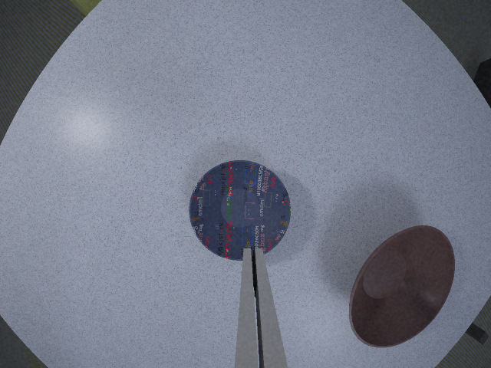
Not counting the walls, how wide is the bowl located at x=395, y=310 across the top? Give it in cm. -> 16.0
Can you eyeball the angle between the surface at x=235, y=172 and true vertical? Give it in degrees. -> 48
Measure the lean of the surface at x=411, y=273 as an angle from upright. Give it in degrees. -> 42
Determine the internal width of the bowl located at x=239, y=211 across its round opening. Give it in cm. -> 10.6
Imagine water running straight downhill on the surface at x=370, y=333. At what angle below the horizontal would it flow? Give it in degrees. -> 58
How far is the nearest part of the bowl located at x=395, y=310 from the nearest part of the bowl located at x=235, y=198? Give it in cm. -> 9.4
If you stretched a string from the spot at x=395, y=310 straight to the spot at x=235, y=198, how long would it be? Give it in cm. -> 27.7
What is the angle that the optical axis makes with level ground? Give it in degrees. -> 88
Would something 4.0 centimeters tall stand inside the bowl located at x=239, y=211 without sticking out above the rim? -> no
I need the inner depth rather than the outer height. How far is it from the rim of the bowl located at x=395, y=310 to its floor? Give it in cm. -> 6.0
